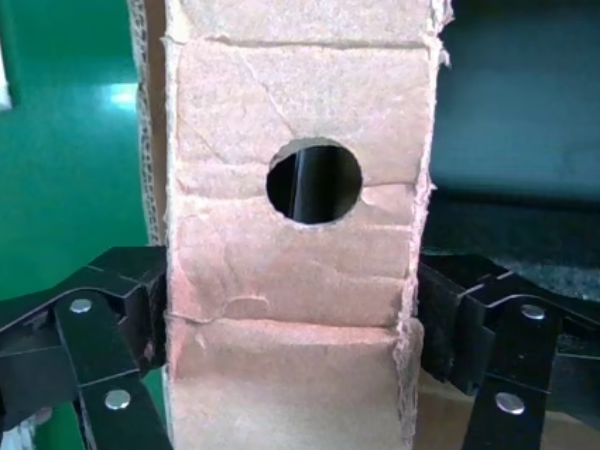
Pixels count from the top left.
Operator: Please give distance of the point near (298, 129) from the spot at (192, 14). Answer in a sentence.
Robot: The Euclidean distance from the point near (298, 129) to the spot at (192, 14) measures 3 cm.
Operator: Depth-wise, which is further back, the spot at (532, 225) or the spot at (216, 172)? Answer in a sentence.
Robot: Of the spot at (532, 225) and the spot at (216, 172), the camera is farther from the spot at (532, 225).
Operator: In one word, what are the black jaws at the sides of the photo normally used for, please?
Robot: Gripping
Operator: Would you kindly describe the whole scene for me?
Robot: A worn, creased piece of brown cardboard with a round hole in it sits between two black gripper jaws fitted with silver fasteners. A shiny green surface is visible on the left, and a dark area fills the upper right.
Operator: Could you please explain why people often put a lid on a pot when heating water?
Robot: A lid keeps heat and steam in, so the water boils sooner.
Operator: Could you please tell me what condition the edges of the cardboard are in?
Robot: Rough and frayed
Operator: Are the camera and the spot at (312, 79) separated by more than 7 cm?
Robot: yes
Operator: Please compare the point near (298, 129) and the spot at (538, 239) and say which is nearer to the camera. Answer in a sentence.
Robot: Of the two, the point near (298, 129) and the spot at (538, 239), the one nearest the camera is the point near (298, 129).
